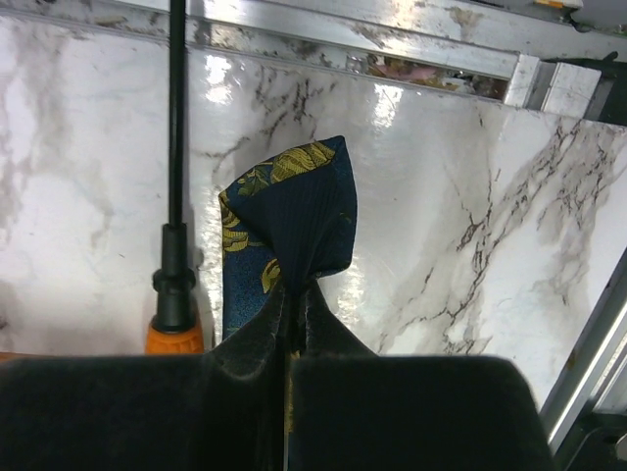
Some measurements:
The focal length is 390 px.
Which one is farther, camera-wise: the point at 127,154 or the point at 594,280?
The point at 594,280.

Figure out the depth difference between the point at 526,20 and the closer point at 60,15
Around 4.2 cm.

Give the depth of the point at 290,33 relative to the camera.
Around 14.1 cm.

